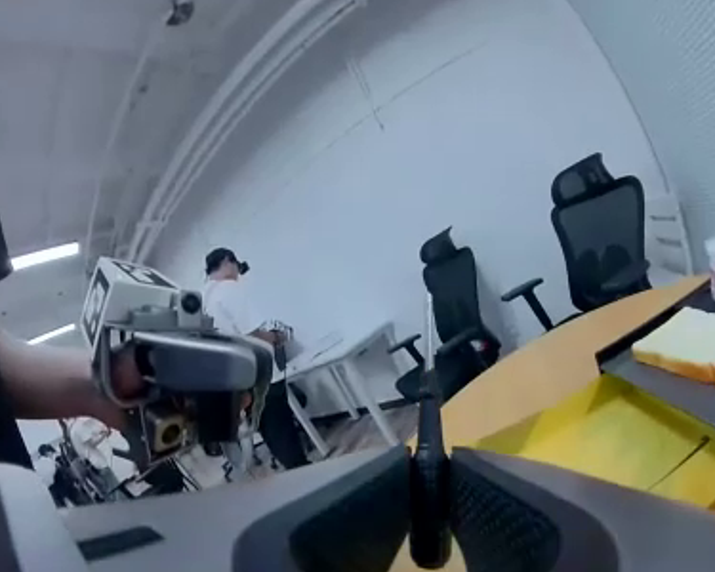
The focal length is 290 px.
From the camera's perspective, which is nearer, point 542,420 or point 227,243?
point 542,420

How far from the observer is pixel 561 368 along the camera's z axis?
1.328 feet

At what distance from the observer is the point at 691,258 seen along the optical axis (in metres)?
0.796

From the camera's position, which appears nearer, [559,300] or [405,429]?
[559,300]

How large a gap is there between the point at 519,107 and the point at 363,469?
195.6 cm

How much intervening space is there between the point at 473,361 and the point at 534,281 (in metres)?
0.501

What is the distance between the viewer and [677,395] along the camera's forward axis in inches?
5.77

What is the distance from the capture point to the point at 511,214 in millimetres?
1570

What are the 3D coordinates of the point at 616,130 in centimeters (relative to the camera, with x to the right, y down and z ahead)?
(130.5, -89.2, 104.5)

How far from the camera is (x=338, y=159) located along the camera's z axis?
2167 mm

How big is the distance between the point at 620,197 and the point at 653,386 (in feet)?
3.631

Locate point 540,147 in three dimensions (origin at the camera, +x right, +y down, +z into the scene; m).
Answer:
(1.013, -0.845, 1.380)

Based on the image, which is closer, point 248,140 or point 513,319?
point 513,319

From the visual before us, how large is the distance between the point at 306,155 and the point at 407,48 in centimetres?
110.1

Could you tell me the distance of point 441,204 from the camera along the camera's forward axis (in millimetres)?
1810

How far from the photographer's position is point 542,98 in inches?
51.13

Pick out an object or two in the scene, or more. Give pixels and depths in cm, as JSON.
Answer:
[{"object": "screwdriver", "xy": [428, 525], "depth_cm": 8.4}, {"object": "box", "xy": [607, 439], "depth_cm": 21.2}]

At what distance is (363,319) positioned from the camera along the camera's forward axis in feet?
7.678
